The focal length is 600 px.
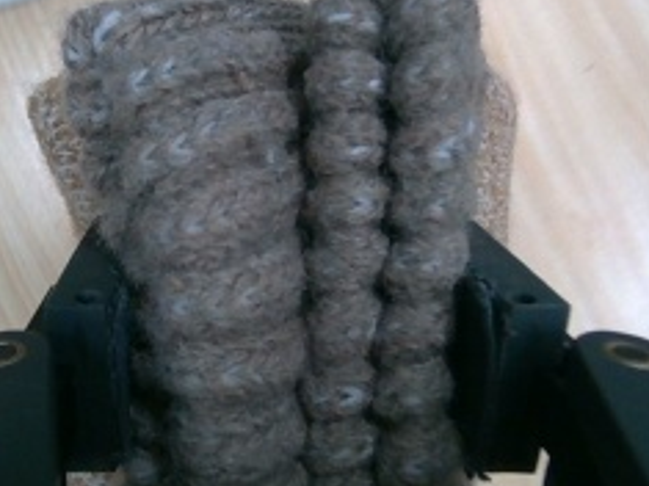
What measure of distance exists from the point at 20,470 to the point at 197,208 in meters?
0.037

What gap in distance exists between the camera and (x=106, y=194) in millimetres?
84

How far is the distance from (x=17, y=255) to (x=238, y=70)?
182 millimetres

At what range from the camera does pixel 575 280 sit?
0.335 meters

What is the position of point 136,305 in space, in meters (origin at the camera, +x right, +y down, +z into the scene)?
(-0.026, 0.009, 0.080)

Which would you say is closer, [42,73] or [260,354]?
[260,354]

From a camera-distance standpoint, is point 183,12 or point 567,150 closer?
point 183,12

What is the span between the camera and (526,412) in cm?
8.1

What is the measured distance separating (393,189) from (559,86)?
0.295m

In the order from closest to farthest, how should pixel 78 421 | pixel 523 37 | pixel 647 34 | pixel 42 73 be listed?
pixel 78 421 < pixel 42 73 < pixel 523 37 < pixel 647 34

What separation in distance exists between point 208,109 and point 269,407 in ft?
0.132

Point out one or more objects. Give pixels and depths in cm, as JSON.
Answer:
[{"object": "folded grey knitted cloth", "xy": [285, 238], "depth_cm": 8.3}]

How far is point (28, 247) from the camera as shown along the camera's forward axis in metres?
0.224

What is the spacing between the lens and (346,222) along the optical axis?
81mm

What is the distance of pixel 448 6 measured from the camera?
0.260 ft

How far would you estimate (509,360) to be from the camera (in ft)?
0.257

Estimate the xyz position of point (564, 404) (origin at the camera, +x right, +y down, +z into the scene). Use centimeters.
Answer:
(2.7, 1.9, 7.6)

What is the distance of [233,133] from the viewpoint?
7.7 centimetres
